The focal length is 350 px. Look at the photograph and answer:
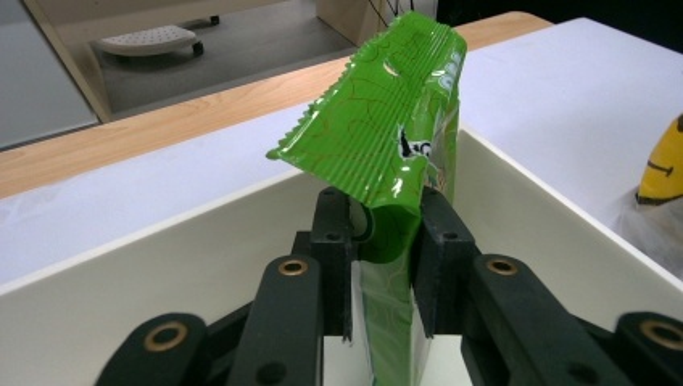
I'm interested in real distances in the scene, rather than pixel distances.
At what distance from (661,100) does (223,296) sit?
17.17 inches

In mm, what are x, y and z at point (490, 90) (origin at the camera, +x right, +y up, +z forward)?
(150, 103, 352)

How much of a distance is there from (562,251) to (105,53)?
202.7 cm

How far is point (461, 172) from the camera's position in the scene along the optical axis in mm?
190

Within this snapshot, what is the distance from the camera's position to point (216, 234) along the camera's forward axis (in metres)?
0.151

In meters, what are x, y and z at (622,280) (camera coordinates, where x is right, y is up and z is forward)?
(0.111, -0.035, 0.137)

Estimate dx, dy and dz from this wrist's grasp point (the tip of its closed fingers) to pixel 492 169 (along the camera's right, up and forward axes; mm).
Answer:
(64, 13, 61)

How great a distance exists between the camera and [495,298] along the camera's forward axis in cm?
6.0

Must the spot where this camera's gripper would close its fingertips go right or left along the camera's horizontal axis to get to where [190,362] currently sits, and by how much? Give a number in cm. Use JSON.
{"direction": "left", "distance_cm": 3.2}

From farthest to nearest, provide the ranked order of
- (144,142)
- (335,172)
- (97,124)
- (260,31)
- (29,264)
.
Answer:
(260,31) > (97,124) > (144,142) > (29,264) > (335,172)

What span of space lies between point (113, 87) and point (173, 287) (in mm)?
1633

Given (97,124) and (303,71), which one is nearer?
(303,71)

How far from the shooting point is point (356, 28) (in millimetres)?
1655

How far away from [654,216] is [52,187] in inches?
15.80

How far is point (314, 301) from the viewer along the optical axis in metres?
0.060

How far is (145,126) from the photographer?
339 mm

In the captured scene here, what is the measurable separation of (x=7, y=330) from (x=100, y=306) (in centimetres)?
2.8

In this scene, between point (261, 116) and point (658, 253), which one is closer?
point (658, 253)

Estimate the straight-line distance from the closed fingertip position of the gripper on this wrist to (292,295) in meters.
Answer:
0.056

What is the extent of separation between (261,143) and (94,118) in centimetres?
120.7

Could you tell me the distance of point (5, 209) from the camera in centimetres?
24.6

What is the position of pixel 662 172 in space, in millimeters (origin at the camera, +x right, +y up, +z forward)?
(201, 13, 218)

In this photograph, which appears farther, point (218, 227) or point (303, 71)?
point (303, 71)

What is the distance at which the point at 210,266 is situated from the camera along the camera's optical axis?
6.31 inches

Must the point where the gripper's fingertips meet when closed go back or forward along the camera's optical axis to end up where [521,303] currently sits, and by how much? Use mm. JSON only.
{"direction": "back", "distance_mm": 53}

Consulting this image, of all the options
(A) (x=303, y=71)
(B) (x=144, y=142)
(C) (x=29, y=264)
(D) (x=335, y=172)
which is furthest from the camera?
(A) (x=303, y=71)

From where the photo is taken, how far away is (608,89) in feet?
1.168
